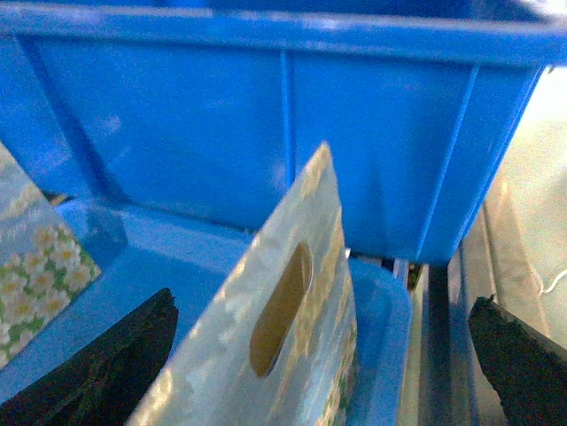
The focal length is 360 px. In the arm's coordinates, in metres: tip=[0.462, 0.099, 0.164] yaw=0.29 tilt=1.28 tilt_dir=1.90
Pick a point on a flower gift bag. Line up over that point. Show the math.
Flower gift bag: at (244, 364)
Where the gripper would land: (328, 368)
Offset right in the picture ≈ -0.019 m
Offset up in the picture ≈ -0.021 m
Picture right, in the arm's axes = (cos(yaw), sin(yaw)) = (cos(0.29), sin(0.29)) = (0.958, 0.286)
Picture up, in the arm's axes = (-sin(yaw), cos(yaw)) = (-0.286, 0.958)
Move = offset right * picture right + offset up * picture up = -0.019 * (0.958, 0.286) + (-0.021) * (-0.286, 0.958) = (-0.012, -0.026) m
Goal = tip + move = (0.462, 0.099) + (-0.012, -0.026) = (0.450, 0.073) m
Length of the move = sqrt((-0.012)^2 + (-0.026)^2) = 0.029 m
Already lined up (within 0.02 m)? 0.029 >= 0.02, so no
